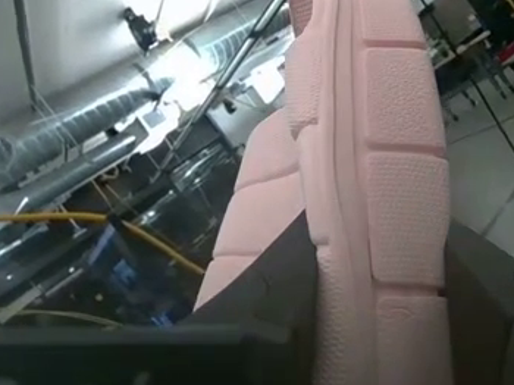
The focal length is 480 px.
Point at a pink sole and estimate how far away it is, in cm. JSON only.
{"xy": [363, 106], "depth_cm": 9.4}
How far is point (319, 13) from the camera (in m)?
0.104
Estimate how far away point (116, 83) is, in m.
4.879
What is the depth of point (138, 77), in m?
5.021
